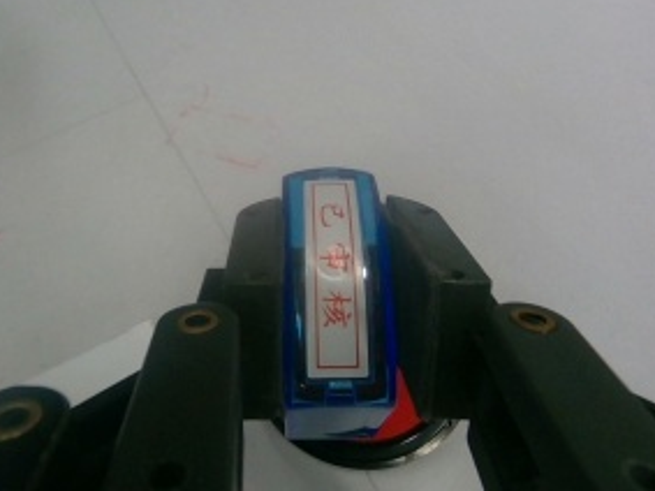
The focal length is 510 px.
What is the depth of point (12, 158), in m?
0.22
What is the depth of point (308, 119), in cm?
21.8
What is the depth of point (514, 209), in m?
0.19
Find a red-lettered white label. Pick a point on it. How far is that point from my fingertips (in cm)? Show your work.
Where the fingertips would meet: pixel (328, 241), depth ≈ 11.2 cm
Red-lettered white label: pixel (334, 316), depth ≈ 8.5 cm
Forward = object depth - fingertip depth = 8.5 - 11.2 = -2.7 cm
Right of the fingertips ≈ -0.1 cm
Down from the fingertips ≈ 1.1 cm
Distance = sqrt(forward^2 + right^2 + down^2) = sqrt((-2.7)^2 + (-0.1)^2 + 1.1^2) = 2.9 cm
